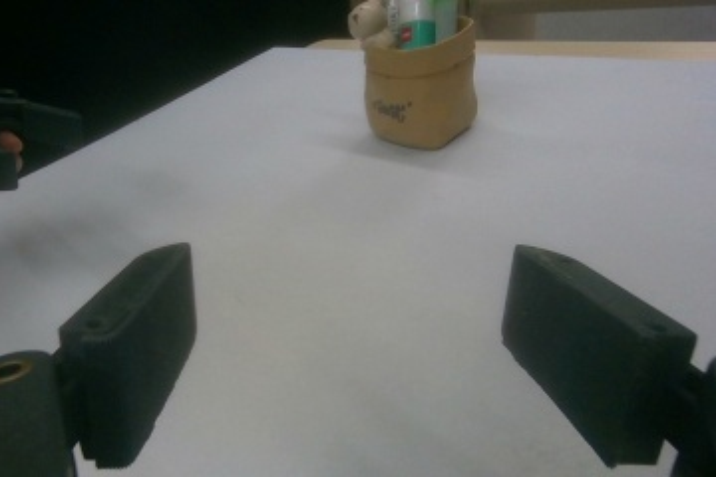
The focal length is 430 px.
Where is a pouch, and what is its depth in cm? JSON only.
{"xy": [420, 80], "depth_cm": 29.4}
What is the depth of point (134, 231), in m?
0.343
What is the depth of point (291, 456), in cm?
17.4
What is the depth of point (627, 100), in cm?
31.8
